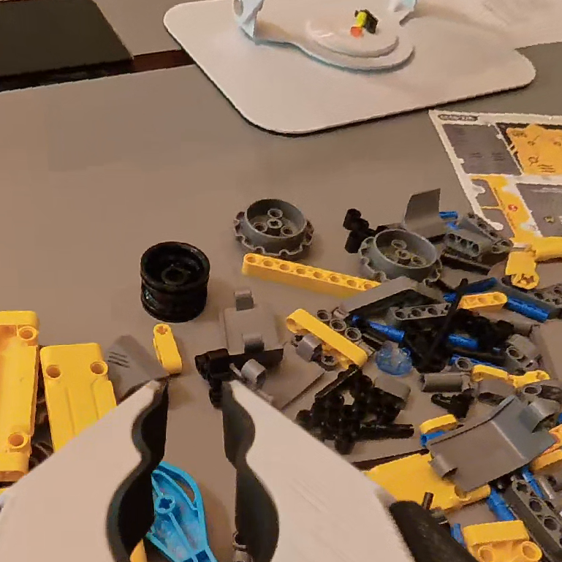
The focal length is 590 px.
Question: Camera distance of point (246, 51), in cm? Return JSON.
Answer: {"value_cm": 45.1}

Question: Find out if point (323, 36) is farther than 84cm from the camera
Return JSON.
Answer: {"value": false}

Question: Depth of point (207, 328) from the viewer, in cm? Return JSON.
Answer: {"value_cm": 26.6}

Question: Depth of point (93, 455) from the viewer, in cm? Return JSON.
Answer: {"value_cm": 9.7}

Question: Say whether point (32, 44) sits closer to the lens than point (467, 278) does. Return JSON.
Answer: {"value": false}

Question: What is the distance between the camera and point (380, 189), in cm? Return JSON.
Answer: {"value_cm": 36.6}

